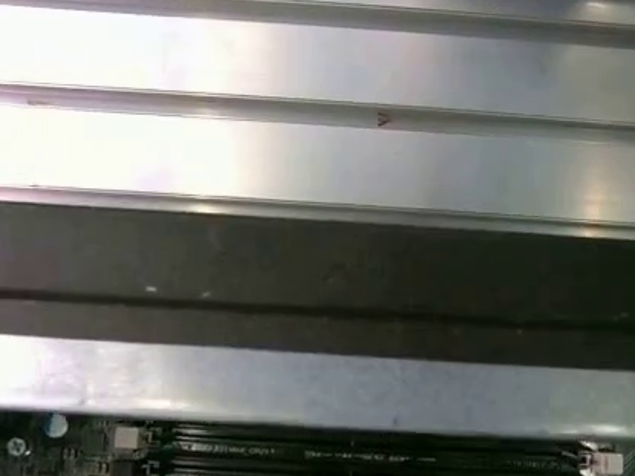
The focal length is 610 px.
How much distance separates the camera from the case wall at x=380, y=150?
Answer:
238 mm
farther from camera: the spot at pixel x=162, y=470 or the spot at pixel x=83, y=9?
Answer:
the spot at pixel x=83, y=9
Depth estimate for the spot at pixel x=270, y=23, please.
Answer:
247 mm
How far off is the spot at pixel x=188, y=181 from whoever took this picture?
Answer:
241 mm
